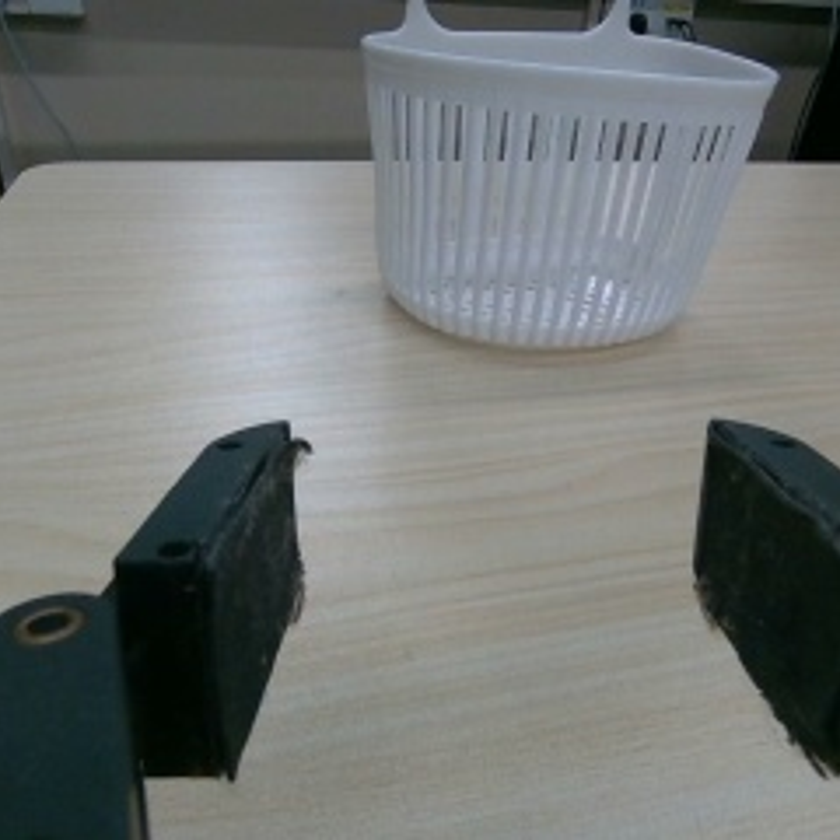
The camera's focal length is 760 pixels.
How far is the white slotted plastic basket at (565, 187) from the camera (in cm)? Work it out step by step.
Actual size ≈ 12.6 cm
Edges: (376, 175), (736, 175)
Apparent size = 736 − 376 = 360 px
Distance from the camera = focal length × actual size ÷ apparent size = 760 × 12.6 ÷ 360 = 26.6 cm
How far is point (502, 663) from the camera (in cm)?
16.0
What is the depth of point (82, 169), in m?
0.43
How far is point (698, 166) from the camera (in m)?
0.25
